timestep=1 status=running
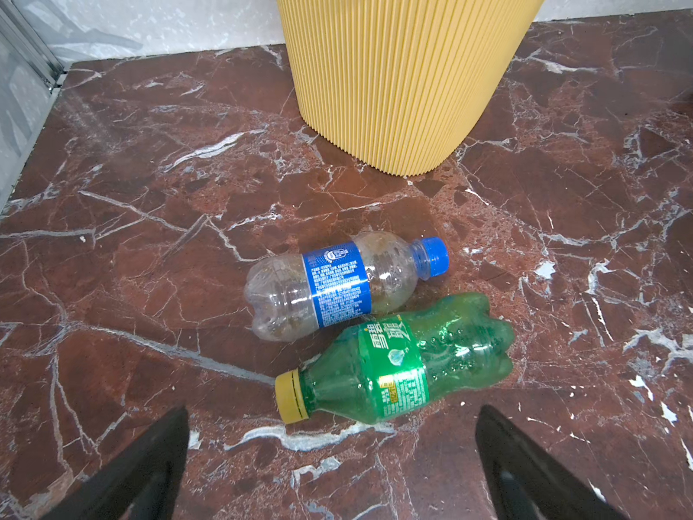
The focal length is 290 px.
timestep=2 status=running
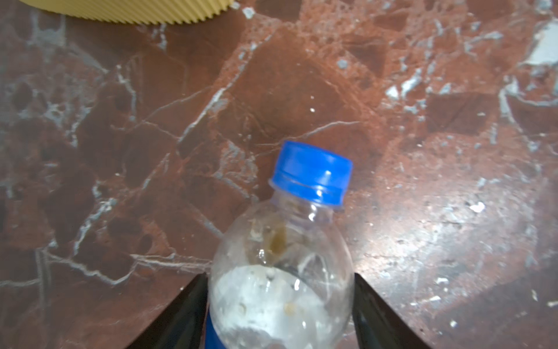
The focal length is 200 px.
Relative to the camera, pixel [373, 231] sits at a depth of 4.4 in.
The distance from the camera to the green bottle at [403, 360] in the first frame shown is 7.1 in.
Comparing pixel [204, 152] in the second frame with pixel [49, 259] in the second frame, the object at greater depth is pixel [49, 259] in the second frame.
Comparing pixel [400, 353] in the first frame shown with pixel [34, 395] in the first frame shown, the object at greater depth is pixel [34, 395] in the first frame shown.
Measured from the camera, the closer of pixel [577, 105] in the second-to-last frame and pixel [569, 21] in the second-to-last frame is pixel [577, 105] in the second-to-last frame.
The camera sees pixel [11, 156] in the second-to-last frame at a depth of 14.8 in.
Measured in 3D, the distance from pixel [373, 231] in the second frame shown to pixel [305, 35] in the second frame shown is 4.3 in.
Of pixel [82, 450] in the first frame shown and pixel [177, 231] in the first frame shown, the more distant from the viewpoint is pixel [177, 231] in the first frame shown.
